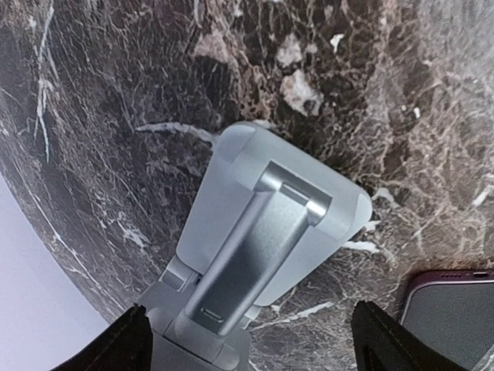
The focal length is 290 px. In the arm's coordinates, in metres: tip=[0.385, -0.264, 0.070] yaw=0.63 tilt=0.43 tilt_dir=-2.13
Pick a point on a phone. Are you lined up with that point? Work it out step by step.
Phone: pixel (457, 311)
Spot straight below the gripper: (262, 302)
Gap right in the image ≈ 0.098 m
Gap up in the image ≈ -0.034 m
Image right, in the arm's axes = (cos(yaw), sin(yaw)) = (cos(0.63), sin(0.63)) = (0.808, 0.589)
Image up, in the arm's axes = (-sin(yaw), cos(yaw)) = (-0.589, 0.808)
Move = gap right × image right + gap up × image up = 0.098 × (0.808, 0.589) + (-0.034) × (-0.589, 0.808) = (0.099, 0.030) m
Target = tip + move = (0.385, -0.264) + (0.099, 0.030) = (0.484, -0.234) m
Distance to move = √(0.099² + 0.030²) = 0.103 m
Lined up (within 0.02 m)? 0.103 ≥ 0.02, so no
